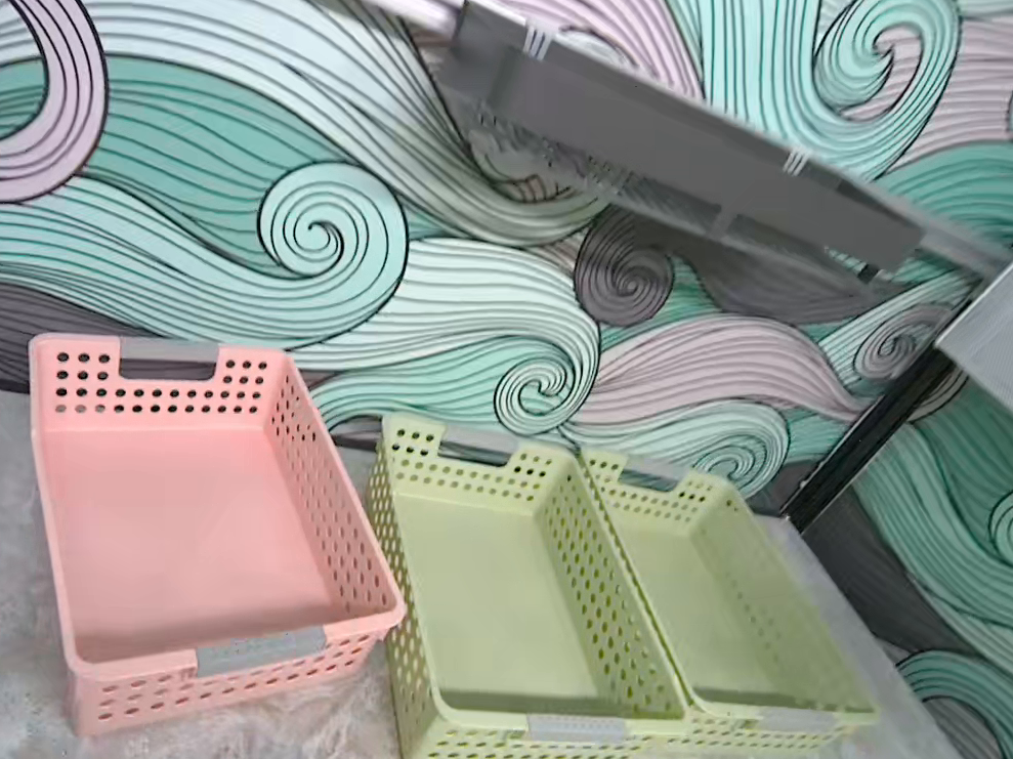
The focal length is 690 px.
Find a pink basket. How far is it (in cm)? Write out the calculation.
Location: (217, 563)
Opposite edges: (49, 537), (355, 494)
Size in pixels = √((355 - 49)² + (537 - 494)²) = 309 px
True size ≈ 22.6 cm
Depth = focal length × true size / size in pixels = 690 × 22.6 / 309 = 50.5 cm
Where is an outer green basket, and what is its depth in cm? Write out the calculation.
Location: (770, 682)
Opposite edges: (697, 471), (774, 751)
Size in pixels = √((774 - 697)² + (751 - 471)²) = 290 px
True size ≈ 29.9 cm
Depth = focal length × true size / size in pixels = 690 × 29.9 / 290 = 71.1 cm
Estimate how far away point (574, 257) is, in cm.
69.6
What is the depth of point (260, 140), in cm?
56.1
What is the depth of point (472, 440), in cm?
67.5
